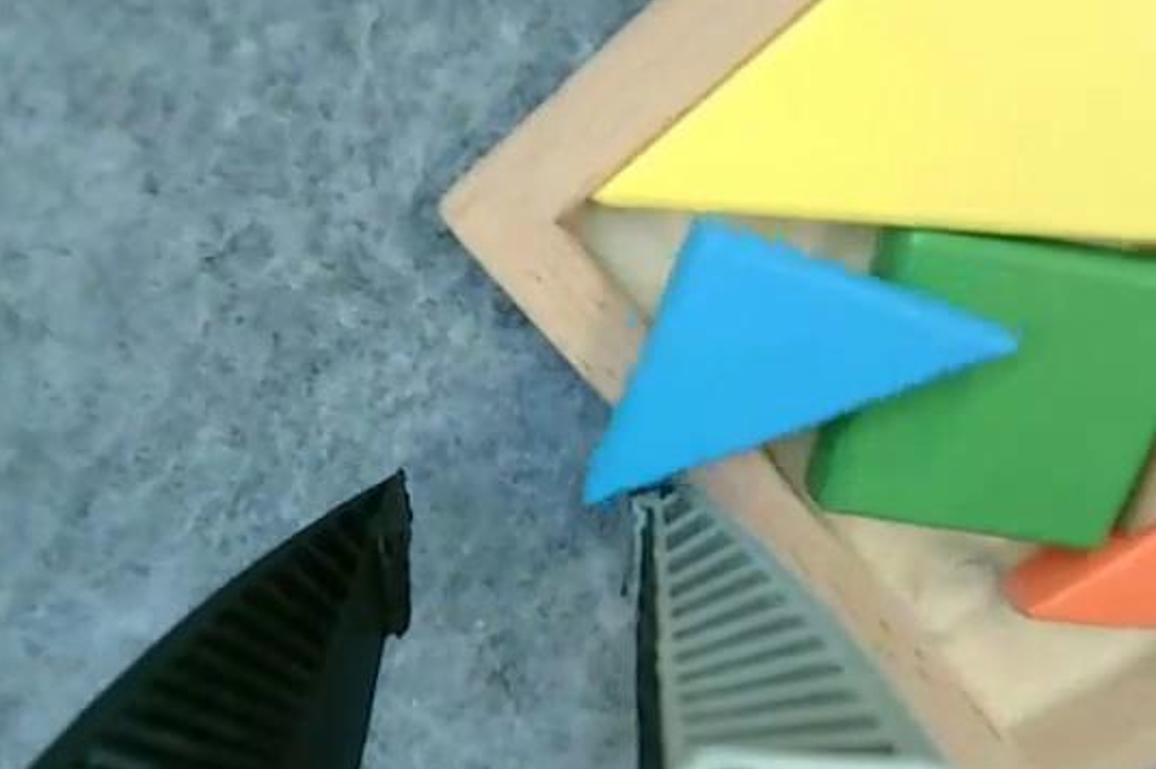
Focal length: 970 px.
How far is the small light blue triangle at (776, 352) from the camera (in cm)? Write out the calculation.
Actual size ≈ 2.3 cm
Opposite edges: (733, 226), (803, 429)
Size in the image = sqrt((803 - 733)^2 + (429 - 226)^2) = 215 px
Distance from the camera = focal length * actual size / size in the image = 970 * 2.3 / 215 = 10.4 cm
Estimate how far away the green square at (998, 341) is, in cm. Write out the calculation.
Actual size ≈ 3.6 cm
Opposite edges: (969, 530), (1014, 238)
Size in the image = sqrt((1014 - 969)^2 + (530 - 238)^2) = 295 px
Distance from the camera = focal length * actual size / size in the image = 970 * 3.6 / 295 = 11.8 cm
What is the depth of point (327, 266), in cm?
11.9
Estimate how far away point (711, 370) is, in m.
0.104
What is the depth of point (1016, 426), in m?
0.112
